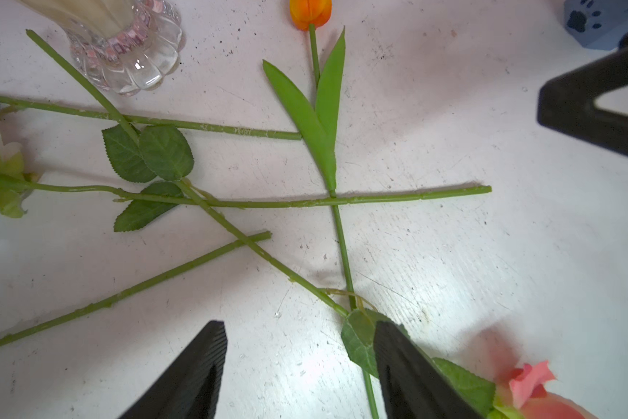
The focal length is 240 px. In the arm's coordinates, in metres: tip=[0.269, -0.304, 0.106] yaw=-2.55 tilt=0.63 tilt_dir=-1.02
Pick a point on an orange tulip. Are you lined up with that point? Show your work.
Orange tulip: at (314, 7)
Going straight down, the gripper lands at: (294, 288)
Gap right in the picture ≈ 0.015 m
Gap up in the picture ≈ 0.204 m
Picture right, in the arm's axes = (cos(yaw), sin(yaw)) = (cos(-2.55), sin(-2.55)) = (-0.830, -0.558)
Picture up, in the arm's axes = (-sin(yaw), cos(yaw)) = (0.558, -0.830)
Move = gap right × picture right + gap up × picture up = 0.015 × (-0.830, -0.558) + 0.204 × (0.558, -0.830) = (0.101, -0.178) m
New position = tip + move = (0.269, -0.304) + (0.101, -0.178) = (0.370, -0.482) m
Distance to move = √(0.101² + (-0.178)²) = 0.205 m
Lined up (within 0.02 m)? 0.205 ≥ 0.02, so no
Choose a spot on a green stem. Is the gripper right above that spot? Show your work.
Green stem: at (215, 253)
Going straight down, the gripper lands at: (294, 288)
Gap right in the picture ≈ -0.060 m
Gap up in the picture ≈ 0.025 m
Picture right, in the arm's axes = (cos(yaw), sin(yaw)) = (cos(-2.55), sin(-2.55)) = (-0.830, -0.558)
Picture up, in the arm's axes = (-sin(yaw), cos(yaw)) = (0.558, -0.830)
Move = gap right × picture right + gap up × picture up = -0.060 × (-0.830, -0.558) + 0.025 × (0.558, -0.830) = (0.064, 0.013) m
New position = tip + move = (0.269, -0.304) + (0.064, 0.013) = (0.333, -0.291) m
Distance to move = √(0.064² + 0.013²) = 0.065 m
Lined up (within 0.02 m)? 0.065 ≥ 0.02, so no
